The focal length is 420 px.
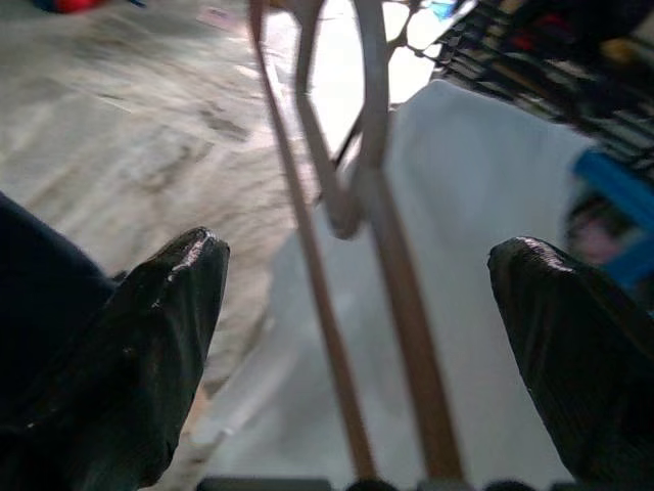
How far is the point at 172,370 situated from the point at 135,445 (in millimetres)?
12

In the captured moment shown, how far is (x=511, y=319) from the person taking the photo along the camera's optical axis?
0.087 m

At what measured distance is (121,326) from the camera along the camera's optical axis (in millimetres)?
64

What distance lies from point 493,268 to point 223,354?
2.602ft

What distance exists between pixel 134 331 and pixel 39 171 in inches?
43.72

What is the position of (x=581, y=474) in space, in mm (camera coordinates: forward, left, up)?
(70, -43, -40)

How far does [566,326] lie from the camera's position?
2.79 inches

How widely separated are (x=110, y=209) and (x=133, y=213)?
50 millimetres

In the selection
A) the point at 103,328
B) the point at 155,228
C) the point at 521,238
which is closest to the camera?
the point at 103,328

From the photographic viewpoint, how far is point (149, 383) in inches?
2.52

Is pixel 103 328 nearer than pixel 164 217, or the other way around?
pixel 103 328

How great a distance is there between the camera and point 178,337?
72 mm

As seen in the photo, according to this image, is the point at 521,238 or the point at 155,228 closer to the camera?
the point at 521,238

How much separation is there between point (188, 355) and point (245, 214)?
96.7 centimetres

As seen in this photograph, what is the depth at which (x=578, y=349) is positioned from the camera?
0.070 m

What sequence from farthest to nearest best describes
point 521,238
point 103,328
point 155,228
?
1. point 155,228
2. point 521,238
3. point 103,328

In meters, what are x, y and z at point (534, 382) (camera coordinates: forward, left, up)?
(0.080, -0.040, -0.028)

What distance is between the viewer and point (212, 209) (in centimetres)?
101.0

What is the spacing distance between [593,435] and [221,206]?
1006 mm

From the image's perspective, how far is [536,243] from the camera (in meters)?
0.098

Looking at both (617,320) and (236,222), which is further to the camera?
(236,222)

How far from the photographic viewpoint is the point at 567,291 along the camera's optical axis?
72 millimetres

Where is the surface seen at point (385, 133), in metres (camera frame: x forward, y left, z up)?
(0.137, -0.020, 0.035)
